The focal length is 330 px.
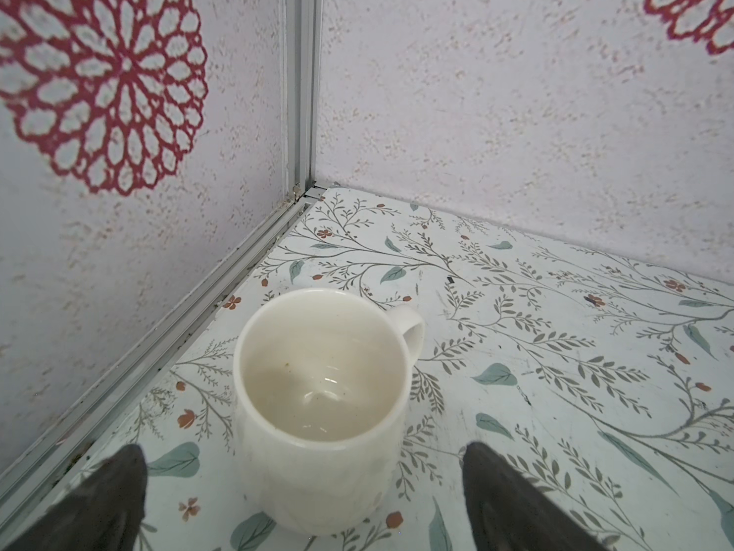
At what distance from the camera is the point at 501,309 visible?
307 millimetres

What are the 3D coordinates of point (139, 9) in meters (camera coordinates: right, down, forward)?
(-0.158, -0.174, 0.204)

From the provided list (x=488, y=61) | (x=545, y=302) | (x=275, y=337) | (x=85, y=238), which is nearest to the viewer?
(x=275, y=337)

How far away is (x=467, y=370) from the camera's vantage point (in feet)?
0.840

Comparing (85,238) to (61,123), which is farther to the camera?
(85,238)

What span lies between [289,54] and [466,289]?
31.8 centimetres

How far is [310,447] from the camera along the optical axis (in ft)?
0.388

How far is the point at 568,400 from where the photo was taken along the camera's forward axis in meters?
0.252

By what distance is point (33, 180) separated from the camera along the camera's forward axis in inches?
6.62

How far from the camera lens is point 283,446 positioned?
12.1 cm

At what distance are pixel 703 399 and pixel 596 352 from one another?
0.199ft

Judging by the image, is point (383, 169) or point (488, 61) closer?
point (488, 61)

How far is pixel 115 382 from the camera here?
0.236m

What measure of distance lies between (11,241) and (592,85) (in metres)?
0.486

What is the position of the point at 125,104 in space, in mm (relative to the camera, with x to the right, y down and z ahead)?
(-173, -115, 210)

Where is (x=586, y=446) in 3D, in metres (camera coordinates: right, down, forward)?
(0.131, 0.098, 0.230)

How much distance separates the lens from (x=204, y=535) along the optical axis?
15.8 cm

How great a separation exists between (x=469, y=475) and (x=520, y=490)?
1.8 cm

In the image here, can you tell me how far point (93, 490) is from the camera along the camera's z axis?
63 millimetres

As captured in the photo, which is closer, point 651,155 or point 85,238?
point 85,238

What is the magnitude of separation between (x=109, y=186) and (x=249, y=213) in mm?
175

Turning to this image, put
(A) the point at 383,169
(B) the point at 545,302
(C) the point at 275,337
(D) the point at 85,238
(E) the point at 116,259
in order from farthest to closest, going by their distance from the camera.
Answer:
(A) the point at 383,169 → (B) the point at 545,302 → (E) the point at 116,259 → (D) the point at 85,238 → (C) the point at 275,337

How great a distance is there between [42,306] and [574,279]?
1.430 ft
